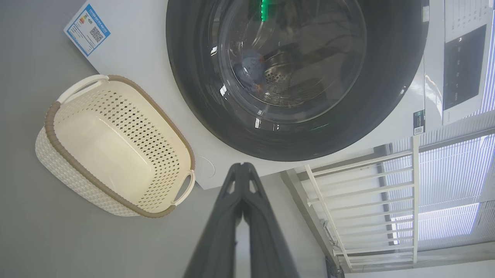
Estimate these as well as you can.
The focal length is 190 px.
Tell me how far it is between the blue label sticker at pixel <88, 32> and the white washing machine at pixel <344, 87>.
570 mm

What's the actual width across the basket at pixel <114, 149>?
It measures about 282 mm.

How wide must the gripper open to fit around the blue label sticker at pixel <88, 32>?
Probably around 68 mm.

